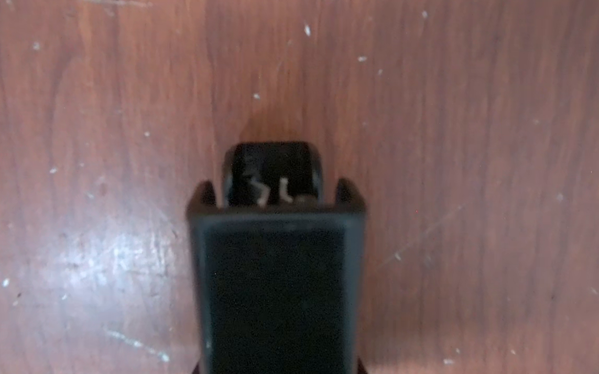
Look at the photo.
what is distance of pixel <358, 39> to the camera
about 8.0 centimetres
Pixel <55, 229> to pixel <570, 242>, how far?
about 13.6 centimetres
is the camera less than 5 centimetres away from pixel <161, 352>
nope
